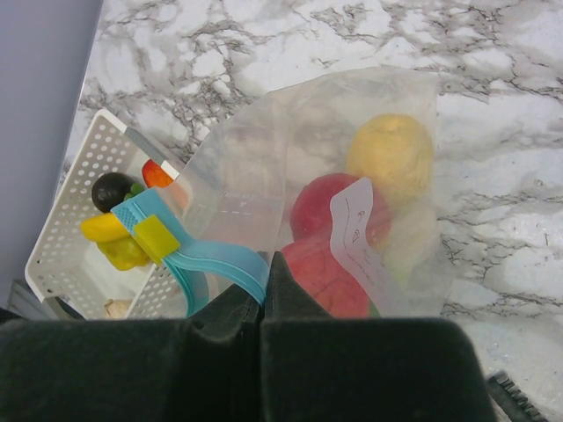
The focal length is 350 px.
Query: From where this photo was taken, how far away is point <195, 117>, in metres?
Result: Approx. 0.491 m
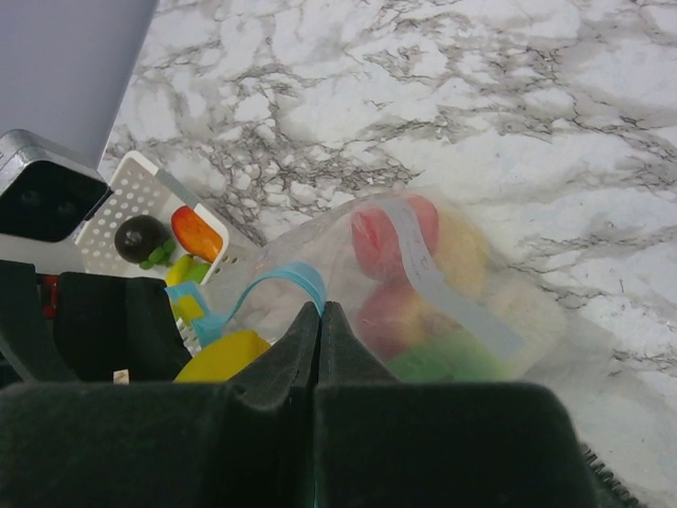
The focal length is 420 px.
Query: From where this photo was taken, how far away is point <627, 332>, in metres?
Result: Approx. 0.330 m
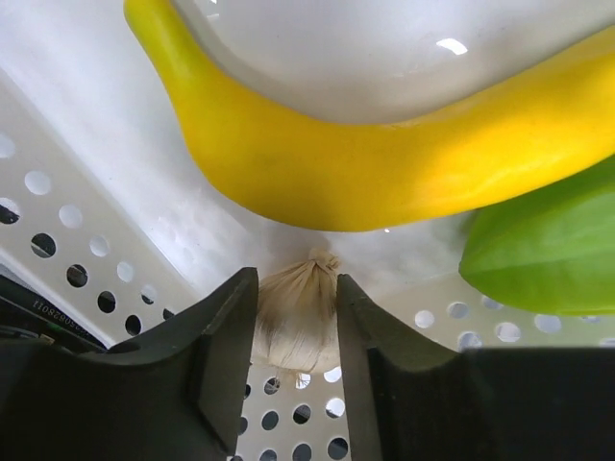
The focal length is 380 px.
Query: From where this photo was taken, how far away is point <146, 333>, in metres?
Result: Approx. 0.085 m
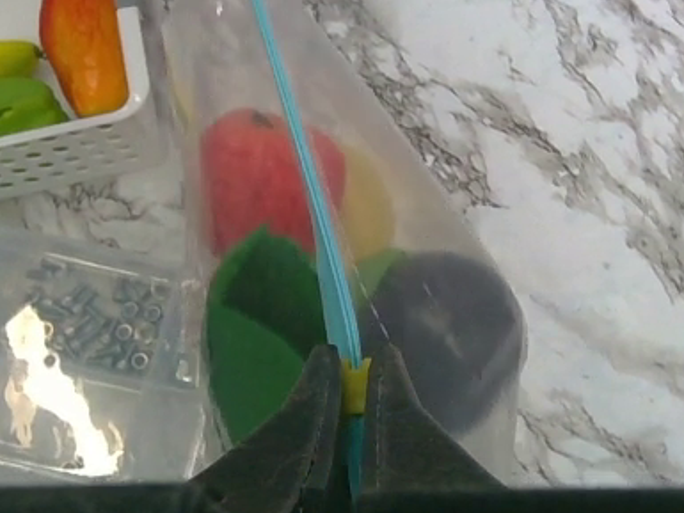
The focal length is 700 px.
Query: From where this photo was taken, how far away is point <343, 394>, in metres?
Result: Approx. 0.113 m
